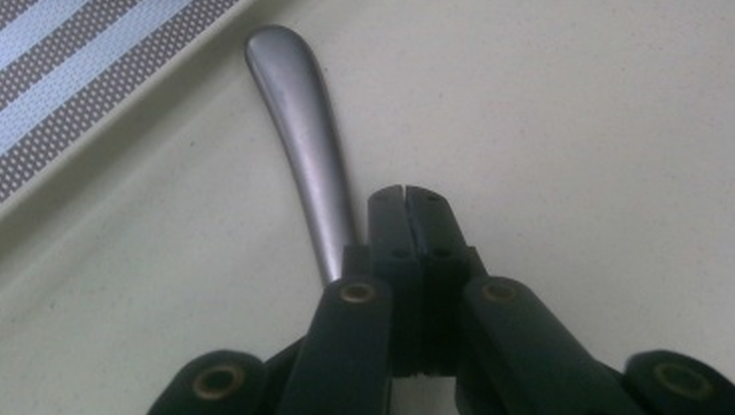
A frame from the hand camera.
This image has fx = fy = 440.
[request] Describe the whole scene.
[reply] A black gripper with its jaws closed is held over a pale, lightly speckled surface. A smooth silver metal handle lies partly hidden behind the gripper. A striped, dotted pattern in light blue and grey-brown fills the upper left corner.
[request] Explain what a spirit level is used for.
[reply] A spirit level is used to check whether a surface is perfectly horizontal or vertical.
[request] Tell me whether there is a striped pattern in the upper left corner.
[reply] Yes, there is a striped pattern in the upper left corner.
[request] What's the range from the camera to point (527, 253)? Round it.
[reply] Approx. 5 inches.
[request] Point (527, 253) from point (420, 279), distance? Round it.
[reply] Approx. 2 inches.
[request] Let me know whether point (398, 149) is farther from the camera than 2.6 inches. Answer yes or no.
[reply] Yes.
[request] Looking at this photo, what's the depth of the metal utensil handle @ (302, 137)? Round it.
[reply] Approx. 5 inches.
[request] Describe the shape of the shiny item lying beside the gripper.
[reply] It is long and slender, widening toward a rounded end.
